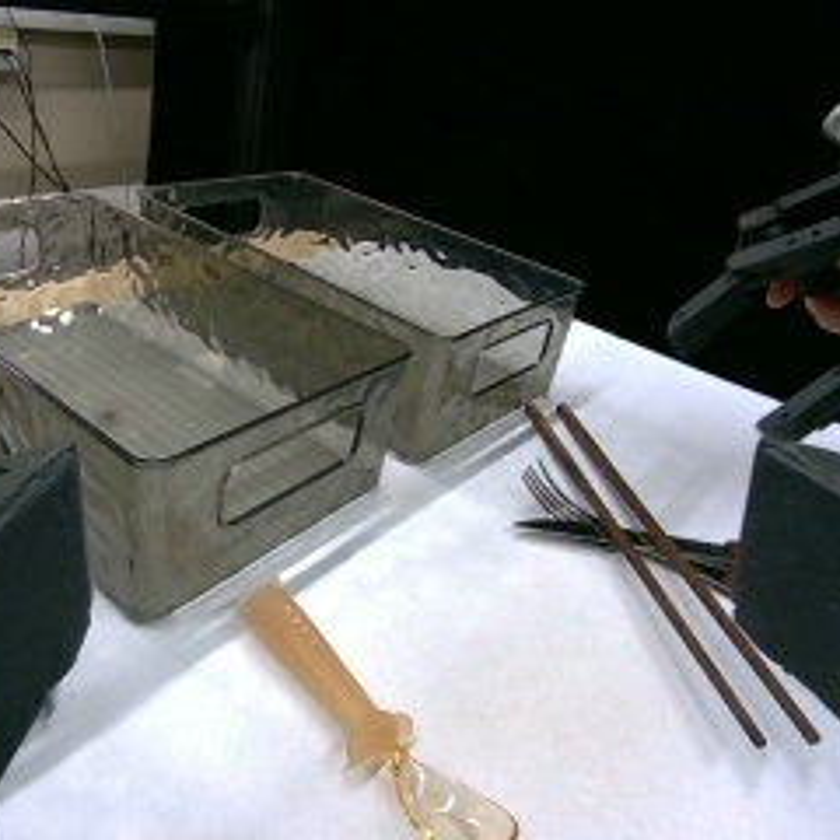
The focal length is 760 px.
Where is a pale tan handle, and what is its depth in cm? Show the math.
Pixel: (376, 726)
Edges: (243, 596), (390, 751)
Span in pixels = √((390 − 243)² + (751 − 596)²) = 214 px
True span ≈ 7.8 cm
Depth = focal length × true span ÷ span in pixels = 760 × 7.8 ÷ 214 = 27.7 cm
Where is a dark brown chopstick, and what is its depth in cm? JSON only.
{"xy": [607, 526], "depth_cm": 37.1}
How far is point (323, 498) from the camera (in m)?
0.343
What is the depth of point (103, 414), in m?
0.400
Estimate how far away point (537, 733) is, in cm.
27.0
